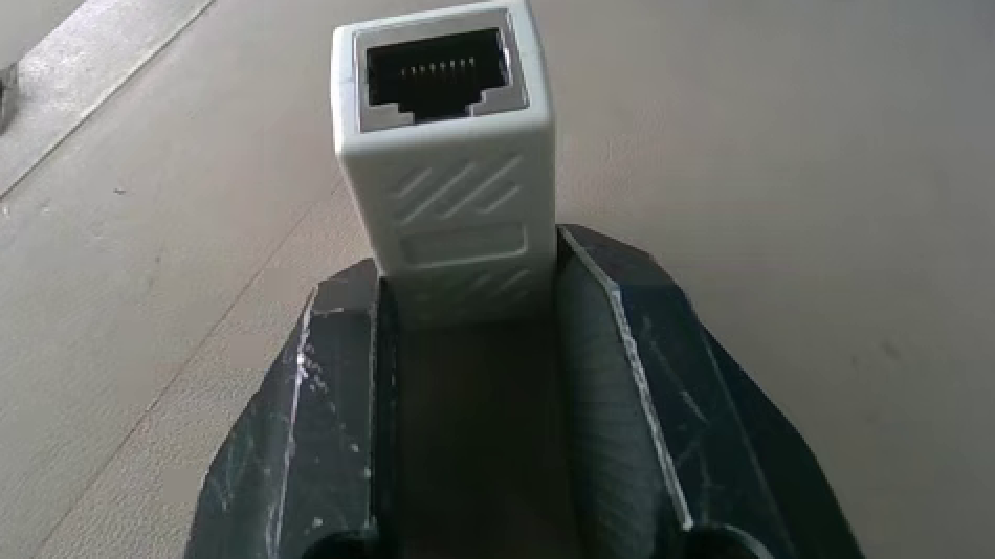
Before I do anything, I need to know how wide the white coupler at pixel (440, 164) is.
2.0 centimeters

What's the span of the white coupler at pixel (440, 164) along its longest direction?
3.5 centimeters

Camera distance of the white coupler at pixel (440, 164)?
8.0 centimeters

